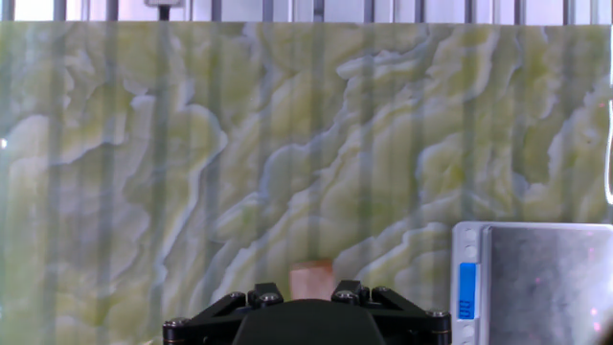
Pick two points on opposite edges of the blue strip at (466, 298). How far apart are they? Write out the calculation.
Physical size ≈ 4.1 cm
Edge pixels: (466, 318), (468, 263)
Apparent size = √((468 − 466)² + (318 − 263)²) = 55 px
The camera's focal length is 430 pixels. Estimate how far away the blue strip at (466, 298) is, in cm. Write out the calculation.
Depth = focal length × physical size ÷ apparent size = 430 × 4.1 ÷ 55 = 32.1 cm
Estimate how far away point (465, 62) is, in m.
0.34
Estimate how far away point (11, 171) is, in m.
0.33
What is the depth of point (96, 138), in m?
0.34
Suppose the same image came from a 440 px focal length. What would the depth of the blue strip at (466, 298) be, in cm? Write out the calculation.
Depth = focal length × physical size ÷ apparent size = 440 × 4.1 ÷ 55 = 32.8 cm
